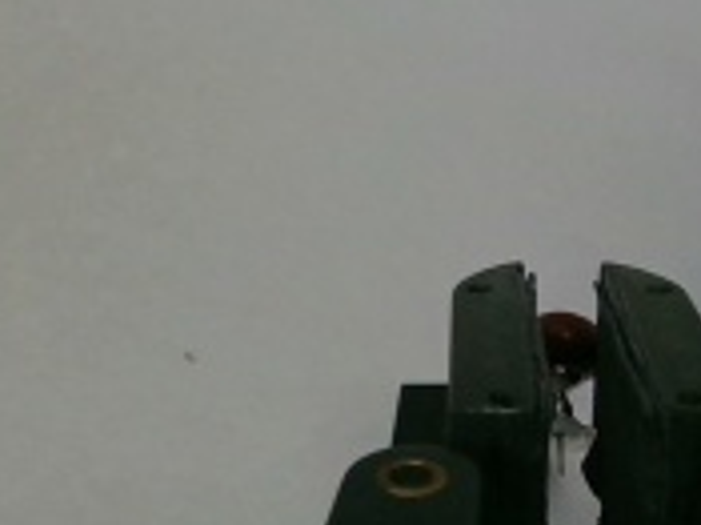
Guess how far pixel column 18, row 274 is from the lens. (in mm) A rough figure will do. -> 187
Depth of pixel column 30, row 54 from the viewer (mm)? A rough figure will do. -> 226
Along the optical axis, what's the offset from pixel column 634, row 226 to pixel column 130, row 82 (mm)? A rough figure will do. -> 54
